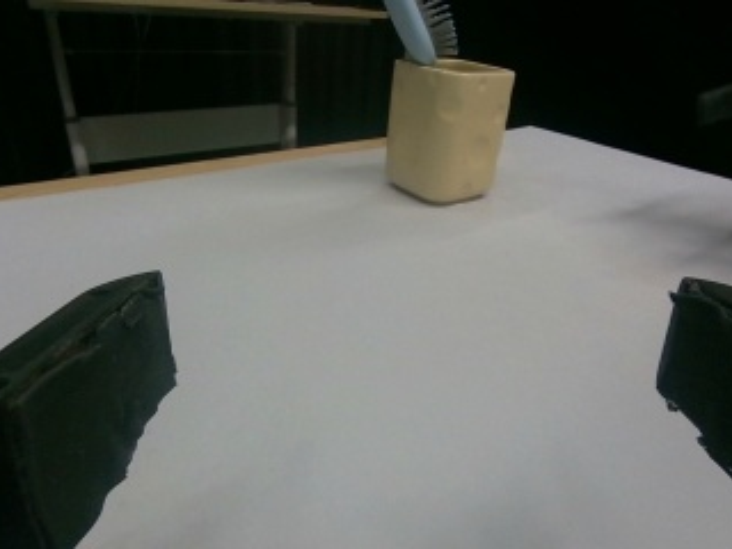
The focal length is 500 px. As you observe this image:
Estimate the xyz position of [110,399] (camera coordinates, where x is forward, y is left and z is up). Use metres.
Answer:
(0.069, 0.035, -0.017)

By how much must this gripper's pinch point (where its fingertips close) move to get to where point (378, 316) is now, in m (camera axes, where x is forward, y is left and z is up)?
(0.168, 0.003, -0.016)

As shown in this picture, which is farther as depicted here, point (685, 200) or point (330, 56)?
point (330, 56)

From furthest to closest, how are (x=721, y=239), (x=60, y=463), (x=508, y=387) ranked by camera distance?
1. (x=721, y=239)
2. (x=508, y=387)
3. (x=60, y=463)

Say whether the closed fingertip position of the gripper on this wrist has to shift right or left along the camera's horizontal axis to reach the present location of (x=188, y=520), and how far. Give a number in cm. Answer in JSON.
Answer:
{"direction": "left", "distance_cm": 7.0}

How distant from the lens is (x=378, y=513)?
0.17 m

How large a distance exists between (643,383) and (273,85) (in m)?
2.13

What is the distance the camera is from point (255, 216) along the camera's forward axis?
392mm

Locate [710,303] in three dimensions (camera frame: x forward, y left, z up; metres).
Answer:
(0.082, -0.057, -0.005)

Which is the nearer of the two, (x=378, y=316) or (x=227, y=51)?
(x=378, y=316)

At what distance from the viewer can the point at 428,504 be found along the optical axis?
6.99 inches

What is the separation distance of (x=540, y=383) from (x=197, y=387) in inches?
6.34

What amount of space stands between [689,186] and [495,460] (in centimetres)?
50.1

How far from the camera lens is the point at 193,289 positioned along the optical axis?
0.29m

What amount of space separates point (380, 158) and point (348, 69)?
6.601ft

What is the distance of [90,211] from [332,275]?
20.4 centimetres

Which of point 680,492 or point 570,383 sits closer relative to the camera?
point 680,492

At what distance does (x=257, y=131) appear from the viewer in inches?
77.45

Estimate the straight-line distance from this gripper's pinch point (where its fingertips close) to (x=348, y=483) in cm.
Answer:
10.0

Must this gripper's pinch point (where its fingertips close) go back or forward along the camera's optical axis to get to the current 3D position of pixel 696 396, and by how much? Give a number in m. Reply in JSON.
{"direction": "back", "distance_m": 0.029}

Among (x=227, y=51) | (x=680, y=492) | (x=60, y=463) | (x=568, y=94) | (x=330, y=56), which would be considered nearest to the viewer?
(x=60, y=463)

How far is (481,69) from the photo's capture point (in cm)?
44.5

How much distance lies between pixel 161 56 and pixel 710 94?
1854mm

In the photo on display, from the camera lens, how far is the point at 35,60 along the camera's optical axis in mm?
1500

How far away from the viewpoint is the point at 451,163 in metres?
0.42

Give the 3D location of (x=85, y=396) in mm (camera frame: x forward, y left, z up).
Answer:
(63, 36, -16)

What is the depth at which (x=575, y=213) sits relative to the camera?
0.45 m
